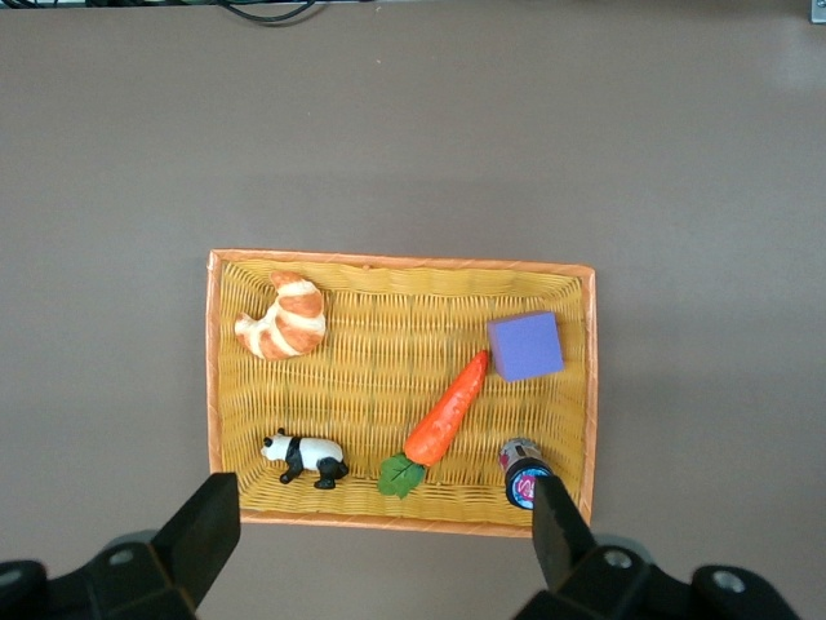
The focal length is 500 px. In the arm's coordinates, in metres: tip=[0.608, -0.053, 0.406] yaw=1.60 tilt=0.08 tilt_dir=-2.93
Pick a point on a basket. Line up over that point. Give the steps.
Basket: pixel (408, 319)
Spot straight below the gripper: (414, 367)
Error right in the picture ≈ -0.005 m
Error up in the picture ≈ 0.054 m
Picture right, in the arm's axes = (cos(yaw), sin(yaw)) = (cos(1.60), sin(1.60)) = (-0.029, 1.000)
Picture up, in the arm's axes = (-sin(yaw), cos(yaw)) = (-1.000, -0.029)
Move = error right × picture right + error up × picture up = -0.005 × (-0.029, 1.000) + 0.054 × (-1.000, -0.029) = (-0.054, -0.007) m
New position = tip + move = (0.608, -0.053) + (-0.054, -0.007) = (0.554, -0.060) m
Distance to move = √((-0.054)² + (-0.007)²) = 0.054 m
Lined up to begin with (within 0.02 m)? 0.054 ≥ 0.02, so no
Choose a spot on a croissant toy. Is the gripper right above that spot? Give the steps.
Croissant toy: pixel (291, 330)
Spot straight below the gripper: (414, 367)
Error right in the picture ≈ -0.127 m
Error up in the picture ≈ 0.047 m
Picture right, in the arm's axes = (cos(yaw), sin(yaw)) = (cos(1.60), sin(1.60)) = (-0.029, 1.000)
Picture up, in the arm's axes = (-sin(yaw), cos(yaw)) = (-1.000, -0.029)
Move = error right × picture right + error up × picture up = -0.127 × (-0.029, 1.000) + 0.047 × (-1.000, -0.029) = (-0.043, -0.128) m
New position = tip + move = (0.608, -0.053) + (-0.043, -0.128) = (0.565, -0.181) m
Distance to move = √((-0.043)² + (-0.128)²) = 0.135 m
Lined up (within 0.02 m)? 0.135 ≥ 0.02, so no
